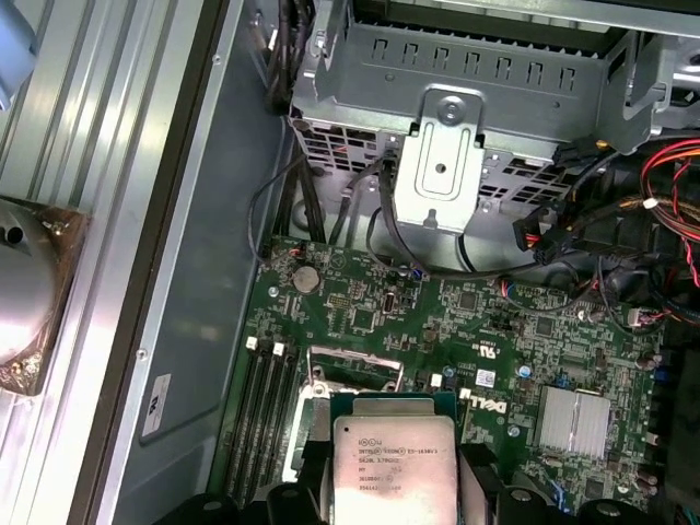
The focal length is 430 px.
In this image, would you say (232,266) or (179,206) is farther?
(232,266)

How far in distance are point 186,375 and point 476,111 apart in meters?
0.232

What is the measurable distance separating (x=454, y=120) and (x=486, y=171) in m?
0.047

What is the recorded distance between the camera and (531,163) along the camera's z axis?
0.259 metres

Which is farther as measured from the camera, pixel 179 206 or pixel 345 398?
pixel 179 206

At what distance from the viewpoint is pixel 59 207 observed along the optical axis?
1.217 ft

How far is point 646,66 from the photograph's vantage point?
0.207 metres

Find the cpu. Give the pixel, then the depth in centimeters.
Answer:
[393, 468], 14.0 centimeters

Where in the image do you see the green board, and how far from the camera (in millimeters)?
[361,317], 329 millimeters

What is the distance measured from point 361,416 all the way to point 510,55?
23.2 cm

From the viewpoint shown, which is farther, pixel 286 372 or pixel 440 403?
pixel 286 372

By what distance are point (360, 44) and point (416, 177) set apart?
0.304ft

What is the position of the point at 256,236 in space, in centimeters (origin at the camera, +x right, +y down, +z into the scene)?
(-7.1, -2.4, 32.7)

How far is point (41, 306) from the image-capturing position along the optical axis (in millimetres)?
350

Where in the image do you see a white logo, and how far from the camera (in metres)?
(490, 406), 0.314 metres

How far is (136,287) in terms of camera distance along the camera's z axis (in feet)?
0.615

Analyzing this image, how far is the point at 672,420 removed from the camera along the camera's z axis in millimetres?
283

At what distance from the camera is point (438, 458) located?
0.140m

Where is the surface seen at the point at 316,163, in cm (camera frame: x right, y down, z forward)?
(-2.7, -8.4, 34.7)

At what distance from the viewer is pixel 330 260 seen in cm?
33.5
